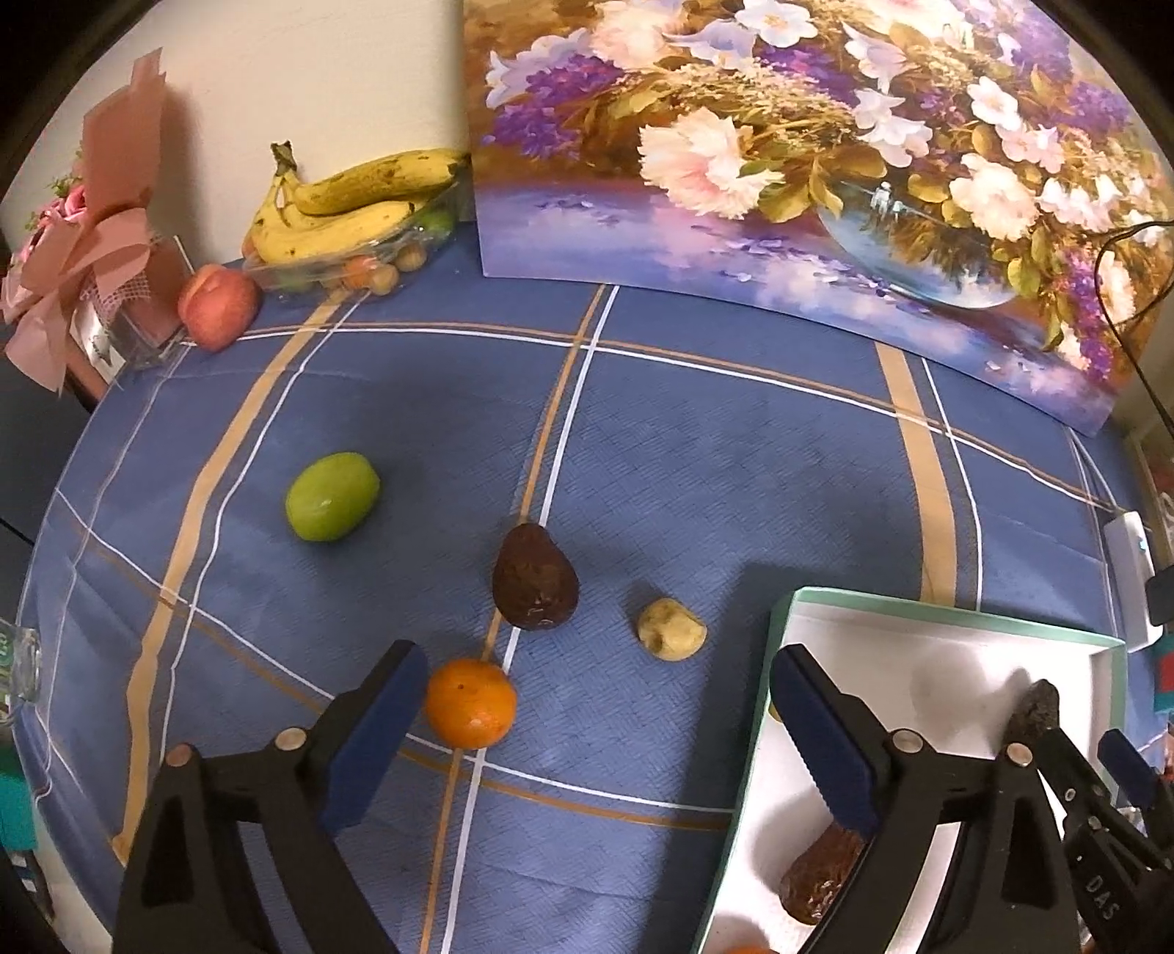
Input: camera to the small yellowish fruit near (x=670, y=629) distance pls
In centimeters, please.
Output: ~16.4 cm
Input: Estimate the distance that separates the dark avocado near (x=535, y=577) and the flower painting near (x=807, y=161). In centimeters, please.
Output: ~27.7 cm
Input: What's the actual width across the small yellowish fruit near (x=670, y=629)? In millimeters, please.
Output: ~27 mm
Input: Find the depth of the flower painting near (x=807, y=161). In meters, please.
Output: ~0.183 m
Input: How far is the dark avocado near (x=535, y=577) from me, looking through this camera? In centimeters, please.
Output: ~16.9 cm
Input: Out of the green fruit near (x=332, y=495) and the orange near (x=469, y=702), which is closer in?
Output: The orange
